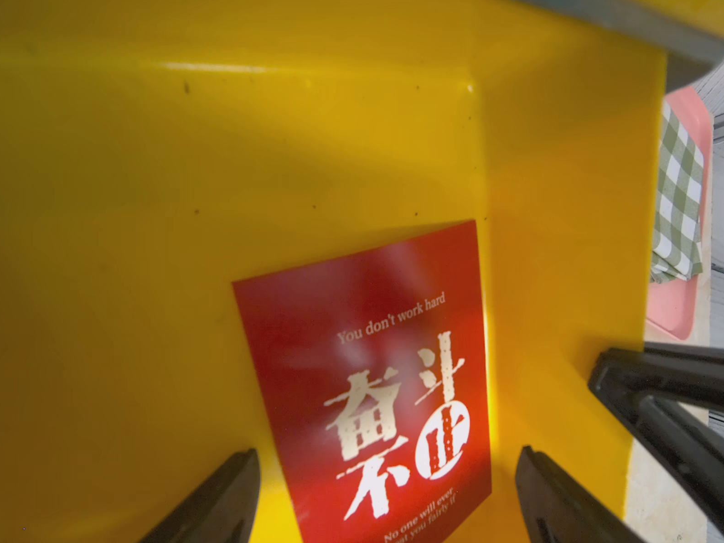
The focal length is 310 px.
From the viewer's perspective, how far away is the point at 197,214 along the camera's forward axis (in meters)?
0.081

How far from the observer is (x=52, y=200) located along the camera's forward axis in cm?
7.0

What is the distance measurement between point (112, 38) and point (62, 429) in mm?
82

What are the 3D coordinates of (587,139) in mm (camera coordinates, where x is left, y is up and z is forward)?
(-66, 36, 87)

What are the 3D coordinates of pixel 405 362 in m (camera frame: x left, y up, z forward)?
(-0.016, -0.031, 0.108)

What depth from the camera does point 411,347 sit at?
4.27 inches

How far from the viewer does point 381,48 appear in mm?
88

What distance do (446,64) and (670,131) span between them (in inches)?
15.84

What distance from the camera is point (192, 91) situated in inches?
3.06

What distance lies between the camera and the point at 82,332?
0.074 m

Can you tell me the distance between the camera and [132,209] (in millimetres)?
76

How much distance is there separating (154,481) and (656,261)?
449mm

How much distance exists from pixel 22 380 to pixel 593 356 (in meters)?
0.153

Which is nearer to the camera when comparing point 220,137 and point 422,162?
point 220,137

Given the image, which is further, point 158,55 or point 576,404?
point 576,404

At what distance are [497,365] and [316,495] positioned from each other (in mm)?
83

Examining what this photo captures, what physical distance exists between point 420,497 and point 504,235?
0.102 metres

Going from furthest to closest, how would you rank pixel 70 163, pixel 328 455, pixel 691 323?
pixel 691 323
pixel 328 455
pixel 70 163

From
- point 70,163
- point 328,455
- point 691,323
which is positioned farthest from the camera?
point 691,323

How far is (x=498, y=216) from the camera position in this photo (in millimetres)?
114

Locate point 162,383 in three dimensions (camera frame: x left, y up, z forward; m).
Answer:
(0.051, -0.027, 0.081)

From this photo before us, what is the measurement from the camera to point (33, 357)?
7.1cm
